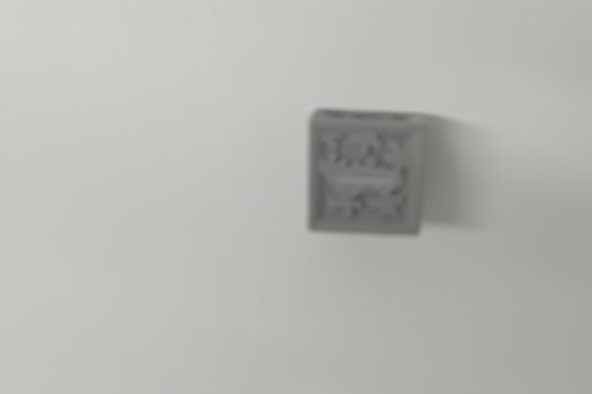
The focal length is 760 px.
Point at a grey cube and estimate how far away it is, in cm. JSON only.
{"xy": [367, 156], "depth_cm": 35.4}
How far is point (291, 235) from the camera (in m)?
0.415
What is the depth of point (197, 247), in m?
0.417
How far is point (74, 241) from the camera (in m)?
0.417
